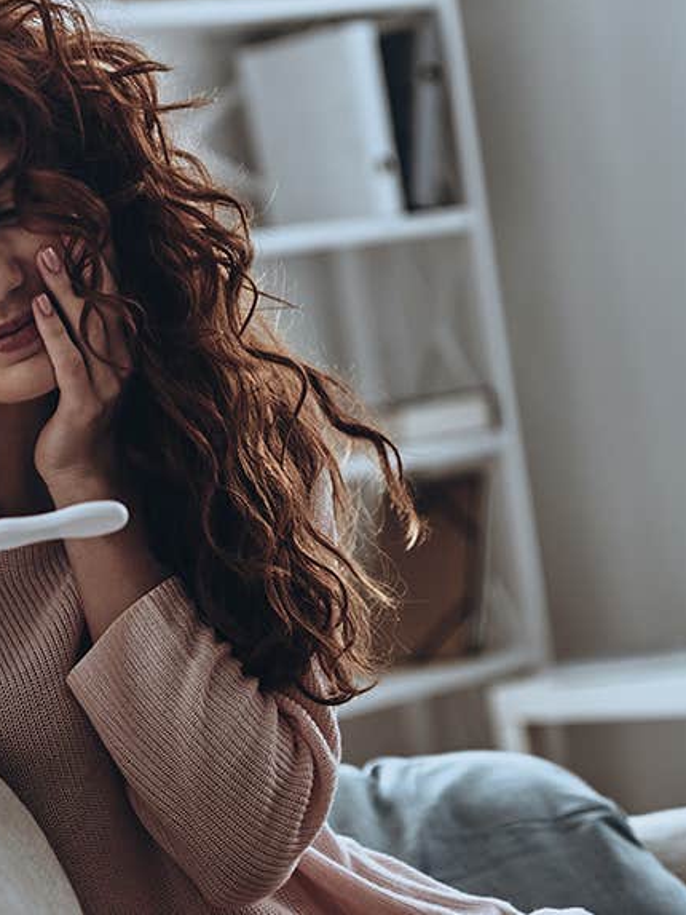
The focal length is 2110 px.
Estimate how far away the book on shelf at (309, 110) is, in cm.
333.6
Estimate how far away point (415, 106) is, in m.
3.393
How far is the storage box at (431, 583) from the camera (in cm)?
344.3
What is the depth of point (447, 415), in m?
3.375
